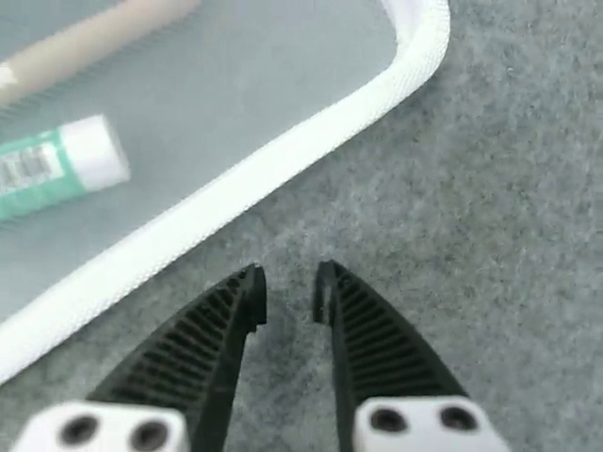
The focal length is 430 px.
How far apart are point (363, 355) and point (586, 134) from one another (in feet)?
0.471

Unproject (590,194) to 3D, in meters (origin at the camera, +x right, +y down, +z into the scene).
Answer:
(0.116, -0.011, 0.169)

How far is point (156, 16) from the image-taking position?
0.464ft

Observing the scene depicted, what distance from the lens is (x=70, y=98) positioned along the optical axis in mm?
134

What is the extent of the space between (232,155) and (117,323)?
0.064 metres

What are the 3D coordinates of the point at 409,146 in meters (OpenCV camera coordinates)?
(0.041, -0.027, 0.155)

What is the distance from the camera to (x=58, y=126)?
13.3cm

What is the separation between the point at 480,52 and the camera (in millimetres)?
165

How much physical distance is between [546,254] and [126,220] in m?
0.151

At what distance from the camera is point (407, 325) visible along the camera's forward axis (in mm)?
102

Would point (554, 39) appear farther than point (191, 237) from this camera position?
Yes

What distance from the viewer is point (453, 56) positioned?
16.3cm

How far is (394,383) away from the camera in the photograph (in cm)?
8.5

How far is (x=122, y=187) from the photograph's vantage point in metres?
0.135

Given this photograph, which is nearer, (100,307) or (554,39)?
(100,307)

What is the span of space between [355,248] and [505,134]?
0.075 metres

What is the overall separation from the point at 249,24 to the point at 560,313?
155mm

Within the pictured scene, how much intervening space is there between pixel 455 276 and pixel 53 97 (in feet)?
0.481

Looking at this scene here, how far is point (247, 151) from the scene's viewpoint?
0.143 m

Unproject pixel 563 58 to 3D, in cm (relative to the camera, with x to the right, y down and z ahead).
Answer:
(10.8, -6.6, 17.3)
